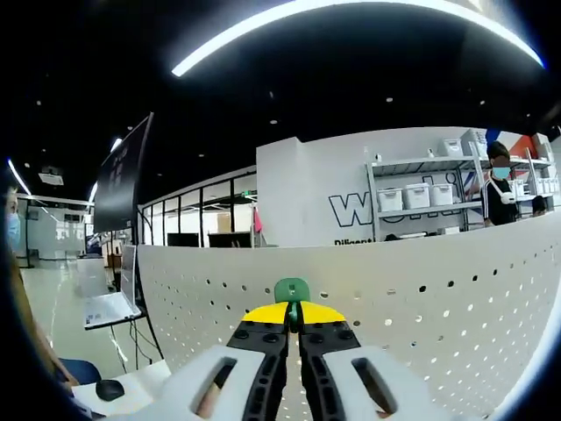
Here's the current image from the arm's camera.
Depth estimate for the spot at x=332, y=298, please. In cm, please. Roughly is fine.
13 cm, roughly.

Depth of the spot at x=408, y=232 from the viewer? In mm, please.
I'd say 2111 mm.

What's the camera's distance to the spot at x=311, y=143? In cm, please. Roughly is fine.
It's 278 cm away.

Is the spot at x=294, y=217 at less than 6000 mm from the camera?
Yes.

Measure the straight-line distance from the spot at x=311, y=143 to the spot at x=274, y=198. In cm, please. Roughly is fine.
About 106 cm, straight-line.

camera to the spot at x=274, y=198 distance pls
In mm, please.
That's 2780 mm.

